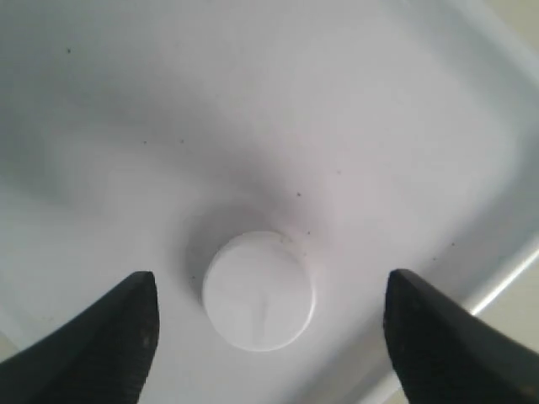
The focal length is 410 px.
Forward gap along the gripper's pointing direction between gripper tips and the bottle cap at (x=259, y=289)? Around 3 centimeters to go.
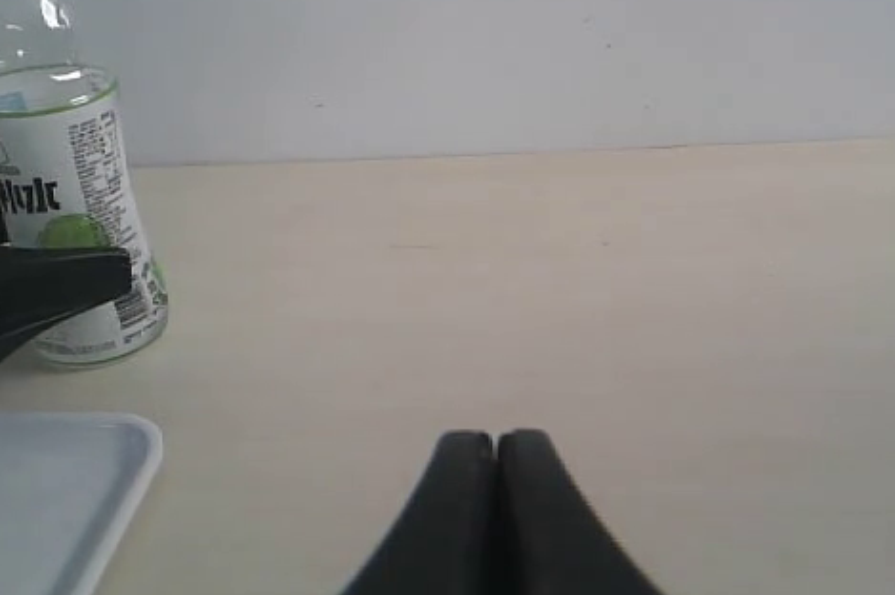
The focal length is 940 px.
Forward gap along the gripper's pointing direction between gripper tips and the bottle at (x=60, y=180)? Around 30 centimeters to go.
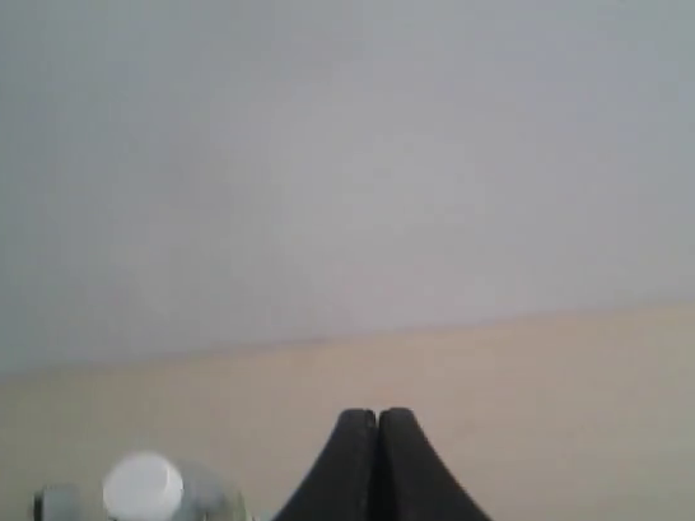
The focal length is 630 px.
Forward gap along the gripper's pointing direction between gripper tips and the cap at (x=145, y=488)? Around 18 centimeters to go.
